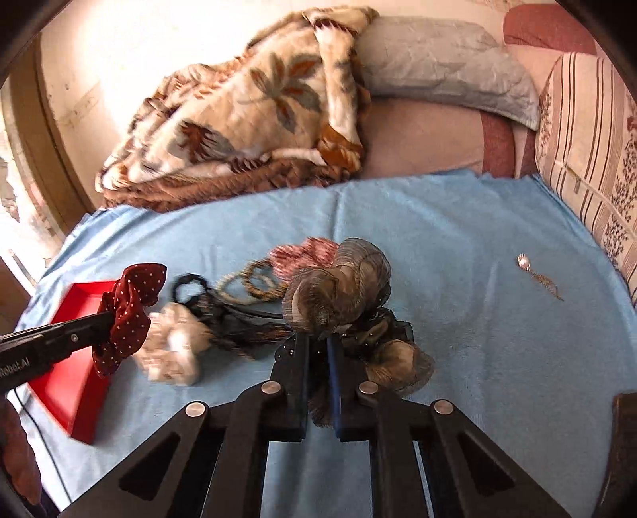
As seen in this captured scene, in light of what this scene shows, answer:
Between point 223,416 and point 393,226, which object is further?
point 393,226

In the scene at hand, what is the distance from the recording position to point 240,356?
0.21 m

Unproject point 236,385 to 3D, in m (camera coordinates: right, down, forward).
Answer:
(-0.069, 0.098, 0.192)

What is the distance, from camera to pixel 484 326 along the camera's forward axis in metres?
0.18

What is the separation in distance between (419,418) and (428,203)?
0.33 metres

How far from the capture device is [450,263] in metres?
0.24

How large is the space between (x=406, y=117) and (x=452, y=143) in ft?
0.34

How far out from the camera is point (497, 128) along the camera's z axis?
318 millimetres

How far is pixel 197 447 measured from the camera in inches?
1.91

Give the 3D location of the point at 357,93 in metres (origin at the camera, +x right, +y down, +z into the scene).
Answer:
(0.067, -0.279, 0.298)

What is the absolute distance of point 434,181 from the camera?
37.1cm

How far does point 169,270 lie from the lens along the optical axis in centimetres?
32.2

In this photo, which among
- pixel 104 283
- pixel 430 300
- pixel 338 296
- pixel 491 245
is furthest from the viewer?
pixel 104 283

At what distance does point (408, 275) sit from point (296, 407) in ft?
0.68

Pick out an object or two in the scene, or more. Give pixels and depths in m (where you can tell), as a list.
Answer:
- grey pillow [442, 64]
- grey-brown scrunchie [339, 287]: 0.129 m
- striped cushion [589, 152]
- small pendant [536, 275]

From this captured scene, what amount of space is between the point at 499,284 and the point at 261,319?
24.9 centimetres

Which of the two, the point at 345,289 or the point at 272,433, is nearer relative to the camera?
the point at 272,433

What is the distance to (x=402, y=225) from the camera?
0.30 meters
